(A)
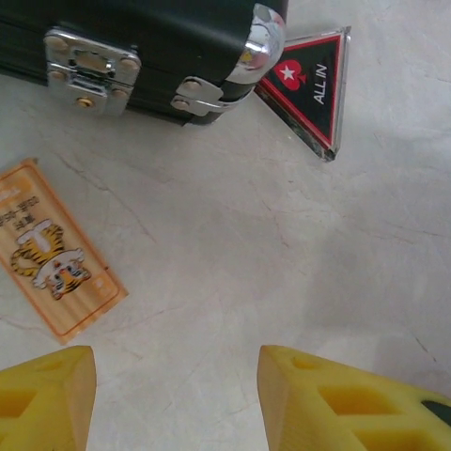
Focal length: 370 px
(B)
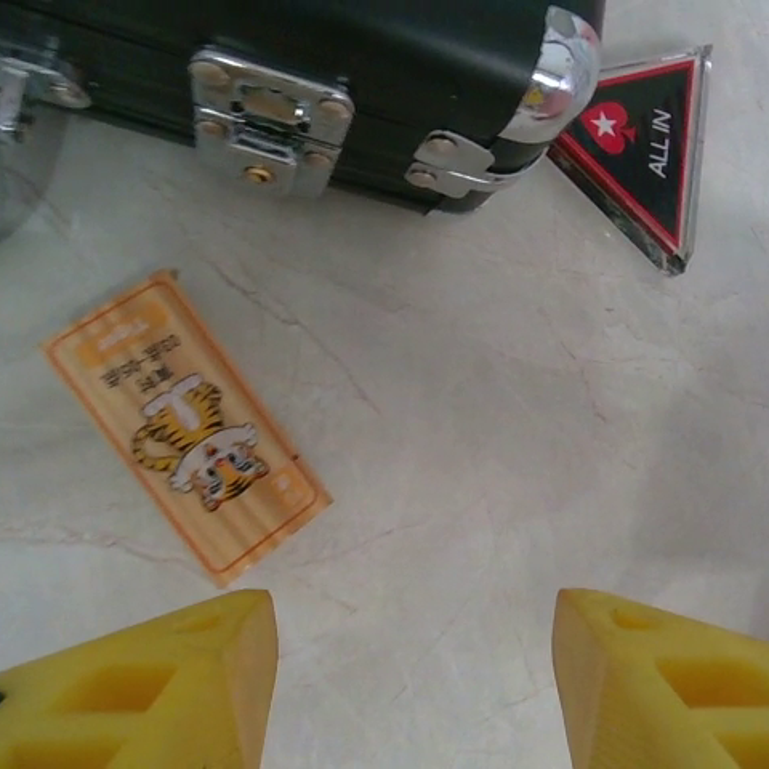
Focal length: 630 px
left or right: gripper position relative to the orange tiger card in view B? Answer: Right.
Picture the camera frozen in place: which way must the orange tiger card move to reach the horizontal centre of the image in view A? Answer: Right.
